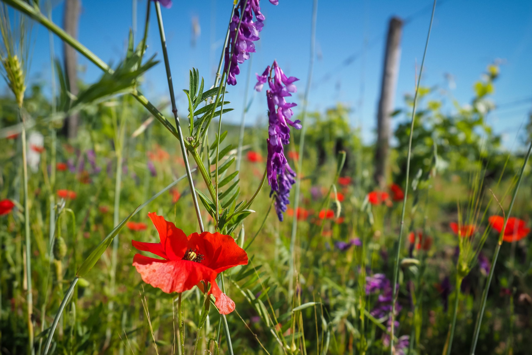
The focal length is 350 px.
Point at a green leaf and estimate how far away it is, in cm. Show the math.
Pixel: (114, 232)
Opposite edges: (76, 274), (194, 170)
Span in pixels = sqrt((194 - 76)^2 + (274 - 170)^2) = 157 px
Actual span: about 8.4 cm
Distance from the camera = focal length * actual span / span in pixels = 350 * 8.4 / 157 = 18.7 cm
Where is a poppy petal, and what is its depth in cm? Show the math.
Pixel: (171, 273)
Opposite edges: (133, 265), (214, 278)
Span in pixels = sqrt((214 - 133)^2 + (278 - 265)^2) = 82 px
Actual span: about 4.3 cm
Distance from the camera = focal length * actual span / span in pixels = 350 * 4.3 / 82 = 18.4 cm
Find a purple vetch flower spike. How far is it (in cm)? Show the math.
Pixel: (277, 136)
Opposite edges: (274, 61), (282, 219)
Span in pixels = sqrt((282 - 274)^2 + (219 - 61)^2) = 158 px
Actual span: about 9.4 cm
Distance from the camera = focal length * actual span / span in pixels = 350 * 9.4 / 158 = 20.8 cm
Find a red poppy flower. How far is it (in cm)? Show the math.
Pixel: (187, 261)
Opposite edges: (131, 243), (245, 264)
Span in pixels = sqrt((245 - 131)^2 + (264 - 243)^2) = 116 px
Actual span: about 6.7 cm
Distance from the camera = focal length * actual span / span in pixels = 350 * 6.7 / 116 = 20.2 cm
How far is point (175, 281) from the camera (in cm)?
18.5
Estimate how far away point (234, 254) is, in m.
0.20
